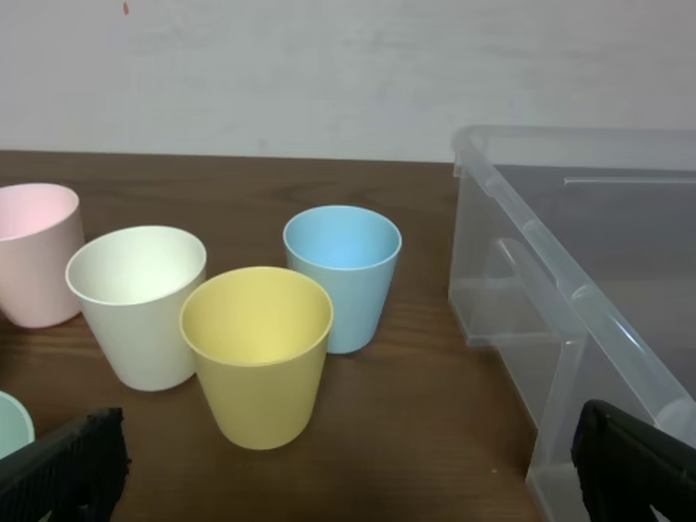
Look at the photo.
(1) To move the container near (625, 261) to the centre of the picture, should it be slid right or left?
Solution: Left
(2) If you had to nudge the yellow cup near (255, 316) into the gripper's reach, which direction, left or right, in the camera frame would you nudge it?
Solution: Right
(3) Which half of the photo could you skip when looking for the part of the container near (625, 261), left or right?
Solution: Left
